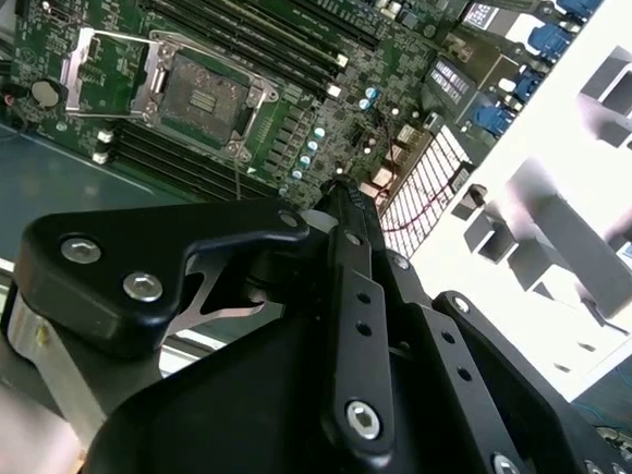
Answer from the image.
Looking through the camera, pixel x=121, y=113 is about 34.4cm away.
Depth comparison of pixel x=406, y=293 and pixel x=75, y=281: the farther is pixel x=406, y=293.
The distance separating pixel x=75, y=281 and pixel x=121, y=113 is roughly 31.7cm.
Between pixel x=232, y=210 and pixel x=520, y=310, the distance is 43.7cm.
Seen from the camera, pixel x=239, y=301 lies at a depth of 11.2cm.
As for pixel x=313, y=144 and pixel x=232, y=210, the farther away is pixel x=313, y=144.
